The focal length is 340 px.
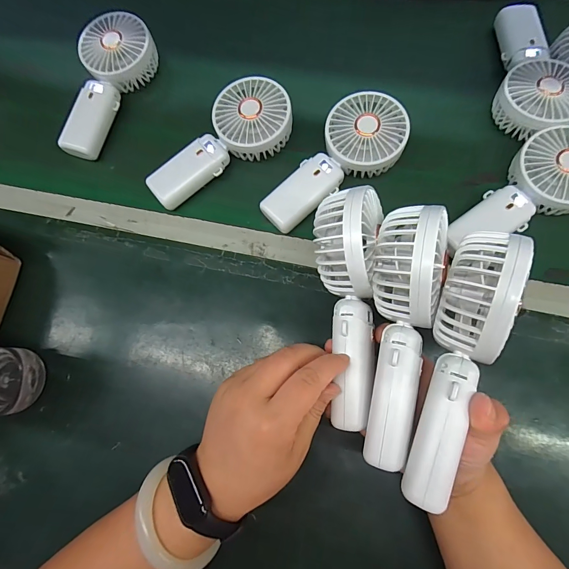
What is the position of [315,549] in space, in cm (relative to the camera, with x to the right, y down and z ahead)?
(2.8, 23.6, 30.6)

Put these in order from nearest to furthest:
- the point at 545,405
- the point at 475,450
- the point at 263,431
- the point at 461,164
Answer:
the point at 263,431, the point at 475,450, the point at 545,405, the point at 461,164

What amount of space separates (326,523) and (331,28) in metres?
0.592

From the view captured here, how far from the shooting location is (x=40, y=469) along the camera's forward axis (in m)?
0.331

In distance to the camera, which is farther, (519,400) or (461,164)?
(461,164)

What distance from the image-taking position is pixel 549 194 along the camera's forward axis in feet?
1.117

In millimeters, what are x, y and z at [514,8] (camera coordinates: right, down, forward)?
(276, -331, 413)

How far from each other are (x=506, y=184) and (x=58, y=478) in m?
0.537

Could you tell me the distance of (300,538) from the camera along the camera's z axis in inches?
12.09

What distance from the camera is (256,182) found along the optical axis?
1.333 ft

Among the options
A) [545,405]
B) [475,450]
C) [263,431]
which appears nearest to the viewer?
[263,431]

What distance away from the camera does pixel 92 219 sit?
0.397 metres

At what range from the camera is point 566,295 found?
34.8 cm

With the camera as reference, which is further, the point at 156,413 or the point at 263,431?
the point at 156,413

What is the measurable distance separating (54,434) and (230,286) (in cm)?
22.4

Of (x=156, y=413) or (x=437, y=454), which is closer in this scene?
(x=437, y=454)

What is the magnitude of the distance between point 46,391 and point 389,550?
36.0 cm

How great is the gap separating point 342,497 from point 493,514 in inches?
4.73

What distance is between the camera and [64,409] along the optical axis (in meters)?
0.344

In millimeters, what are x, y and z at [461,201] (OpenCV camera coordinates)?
(190, -89, 370)

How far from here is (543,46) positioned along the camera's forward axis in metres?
0.393

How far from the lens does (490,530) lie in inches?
9.78

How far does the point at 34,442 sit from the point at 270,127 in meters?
0.403
